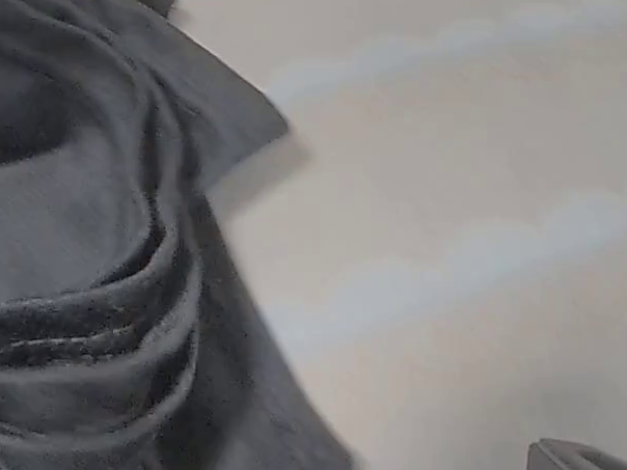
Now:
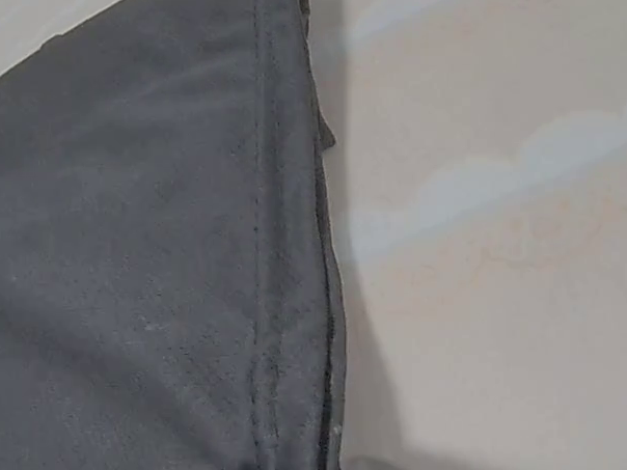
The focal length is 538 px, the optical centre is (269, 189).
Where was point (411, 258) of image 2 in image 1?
[453, 324]
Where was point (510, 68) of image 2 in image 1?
[523, 139]
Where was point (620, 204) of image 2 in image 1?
out of view
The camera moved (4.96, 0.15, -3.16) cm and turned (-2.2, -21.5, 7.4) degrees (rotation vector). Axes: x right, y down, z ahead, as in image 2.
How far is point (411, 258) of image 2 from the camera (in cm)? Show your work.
Same point in image 1: (453, 324)
Lens distortion: too large to triangulate
Depth by eye ≈ 12.3 cm
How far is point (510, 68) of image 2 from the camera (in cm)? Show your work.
Same point in image 1: (523, 139)
Lens distortion: too large to triangulate
Depth by eye ≈ 13.7 cm
